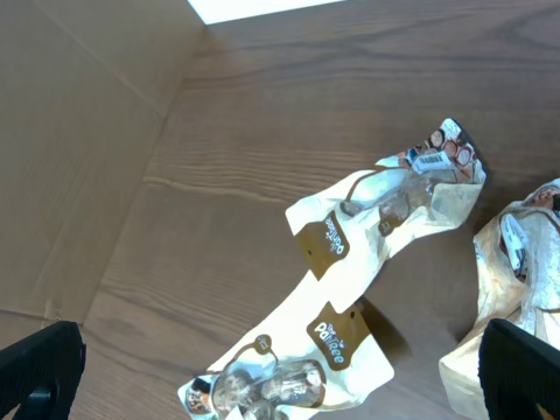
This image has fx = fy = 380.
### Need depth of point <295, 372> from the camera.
Approximately 39.0 cm.

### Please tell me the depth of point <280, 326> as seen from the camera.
Approximately 44.8 cm.

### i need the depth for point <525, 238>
Approximately 33.3 cm.

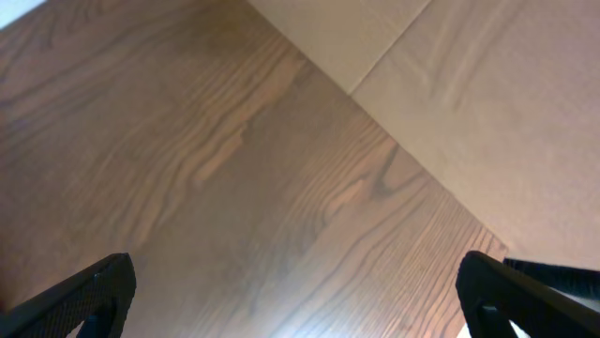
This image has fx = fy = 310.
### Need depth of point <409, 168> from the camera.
Approximately 51.0 cm.

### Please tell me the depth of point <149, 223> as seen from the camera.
Approximately 41.9 cm.

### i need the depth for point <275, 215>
Approximately 45.4 cm.

